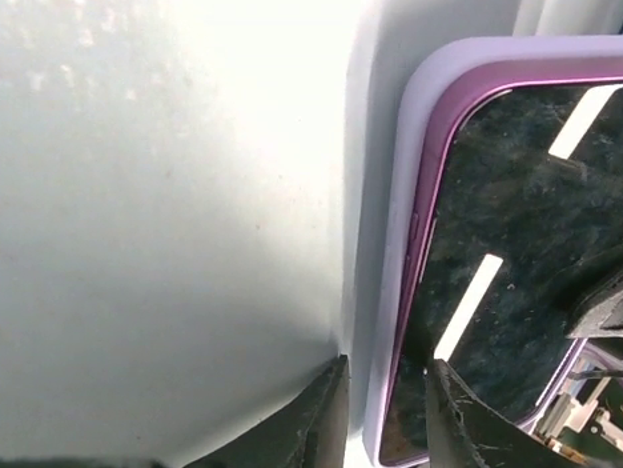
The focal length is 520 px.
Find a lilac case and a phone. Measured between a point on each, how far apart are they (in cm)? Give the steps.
Lilac case: pixel (469, 72), depth ≈ 10.5 cm
Phone: pixel (554, 146), depth ≈ 11.9 cm
Gap across the image ≈ 2.4 cm
Depth gap = 11.9 − 10.5 = 1.4 cm
Straight-line distance = √(gap across the image² + depth gap²) = √(2.4² + 1.4²) = 2.8 cm
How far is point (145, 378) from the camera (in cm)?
9.0
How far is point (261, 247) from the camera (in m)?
0.097
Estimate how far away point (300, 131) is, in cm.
9.0
